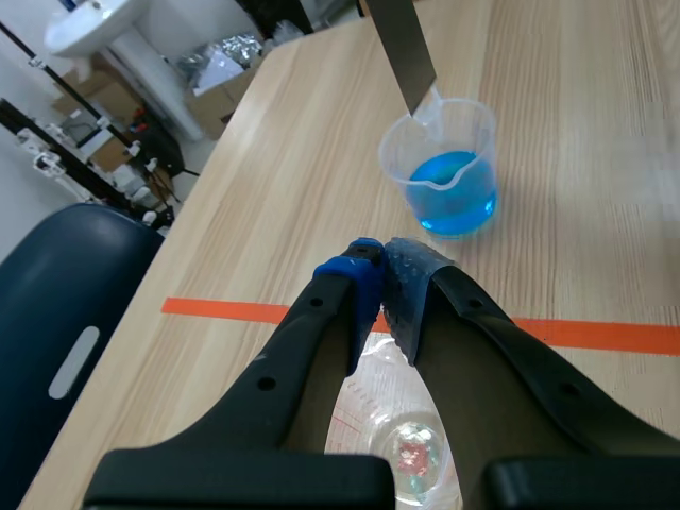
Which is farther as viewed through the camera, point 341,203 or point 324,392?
point 341,203

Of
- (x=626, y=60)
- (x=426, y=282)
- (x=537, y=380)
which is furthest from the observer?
(x=626, y=60)

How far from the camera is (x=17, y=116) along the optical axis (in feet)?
4.84

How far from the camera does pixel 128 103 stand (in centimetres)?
225.2

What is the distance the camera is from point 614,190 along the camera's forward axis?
33.4 centimetres

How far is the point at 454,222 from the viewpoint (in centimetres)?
35.0

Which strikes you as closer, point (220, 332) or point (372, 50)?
point (220, 332)

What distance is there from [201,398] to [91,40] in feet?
6.79

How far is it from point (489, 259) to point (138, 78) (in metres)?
2.40

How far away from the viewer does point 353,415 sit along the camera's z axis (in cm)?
32.1

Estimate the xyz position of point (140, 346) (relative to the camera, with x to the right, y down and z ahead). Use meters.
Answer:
(-0.227, 0.095, 0.466)

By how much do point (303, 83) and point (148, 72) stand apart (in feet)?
6.26

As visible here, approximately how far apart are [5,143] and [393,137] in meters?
1.95

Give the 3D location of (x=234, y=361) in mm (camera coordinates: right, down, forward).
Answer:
(-105, 95, 399)

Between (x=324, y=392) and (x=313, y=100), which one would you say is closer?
(x=324, y=392)

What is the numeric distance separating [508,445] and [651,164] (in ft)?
1.19

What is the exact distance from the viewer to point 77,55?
1.84m

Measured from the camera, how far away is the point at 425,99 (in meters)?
0.28

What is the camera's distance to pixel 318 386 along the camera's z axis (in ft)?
0.25

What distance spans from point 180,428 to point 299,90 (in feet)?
1.64

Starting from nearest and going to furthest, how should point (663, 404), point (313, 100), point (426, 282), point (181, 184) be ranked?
point (426, 282), point (663, 404), point (313, 100), point (181, 184)

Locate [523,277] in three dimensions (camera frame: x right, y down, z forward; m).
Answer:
(0.140, 0.012, 0.326)

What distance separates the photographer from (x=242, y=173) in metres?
0.58
